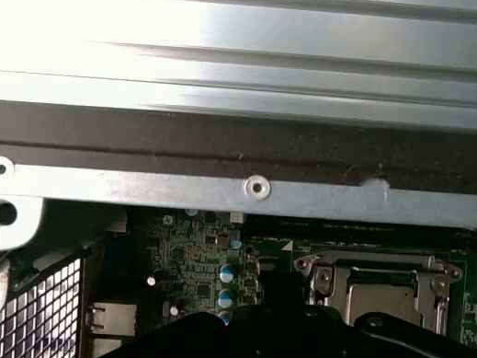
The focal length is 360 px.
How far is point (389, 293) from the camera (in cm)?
21.2
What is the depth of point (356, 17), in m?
0.244
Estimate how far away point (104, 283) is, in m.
0.205
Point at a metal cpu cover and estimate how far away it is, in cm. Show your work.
Position in the image: (406, 287)
Opposite edges: (309, 282), (448, 296)
Apparent span = √((448 − 309)² + (296 − 282)²) = 140 px
Actual span ≈ 8.3 cm
Depth = focal length × actual span ÷ apparent span = 360 × 8.3 ÷ 140 = 21.3 cm
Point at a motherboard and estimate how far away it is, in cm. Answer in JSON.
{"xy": [475, 287], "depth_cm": 22.1}
